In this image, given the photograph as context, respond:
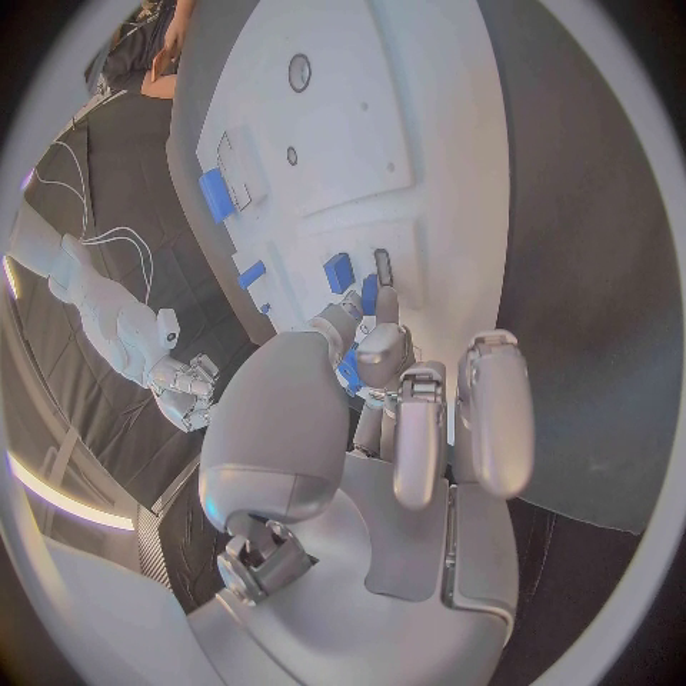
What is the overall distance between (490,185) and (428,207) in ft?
0.118

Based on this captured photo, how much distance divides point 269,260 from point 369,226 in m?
0.156

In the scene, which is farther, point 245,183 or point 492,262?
point 245,183

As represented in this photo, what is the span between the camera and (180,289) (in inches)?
32.34

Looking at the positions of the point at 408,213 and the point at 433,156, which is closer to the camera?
the point at 433,156

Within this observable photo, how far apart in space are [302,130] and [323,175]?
31 mm

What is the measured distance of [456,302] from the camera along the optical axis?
0.115 metres

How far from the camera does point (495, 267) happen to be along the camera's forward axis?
0.086 metres

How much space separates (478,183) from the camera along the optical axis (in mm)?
70

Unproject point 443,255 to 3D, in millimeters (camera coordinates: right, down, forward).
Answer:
(58, -43, 103)

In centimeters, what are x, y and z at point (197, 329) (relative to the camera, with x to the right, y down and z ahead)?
(-89.7, -7.4, 97.2)

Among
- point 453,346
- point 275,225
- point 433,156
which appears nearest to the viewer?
point 433,156

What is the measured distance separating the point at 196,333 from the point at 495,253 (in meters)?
1.324

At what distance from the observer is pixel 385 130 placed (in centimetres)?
7.6

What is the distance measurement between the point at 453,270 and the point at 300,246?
145mm

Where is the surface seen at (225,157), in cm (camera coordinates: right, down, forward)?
(-13.1, -16.2, 14.9)

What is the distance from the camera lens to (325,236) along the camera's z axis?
0.153 meters

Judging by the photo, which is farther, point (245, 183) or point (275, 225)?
point (275, 225)

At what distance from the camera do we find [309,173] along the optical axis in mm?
120

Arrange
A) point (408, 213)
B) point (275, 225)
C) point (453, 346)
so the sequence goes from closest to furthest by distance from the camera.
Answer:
point (408, 213) → point (453, 346) → point (275, 225)

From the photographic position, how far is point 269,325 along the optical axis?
17.61 inches

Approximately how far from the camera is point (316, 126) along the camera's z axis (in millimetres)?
94

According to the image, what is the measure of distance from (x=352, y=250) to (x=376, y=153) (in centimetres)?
6.2
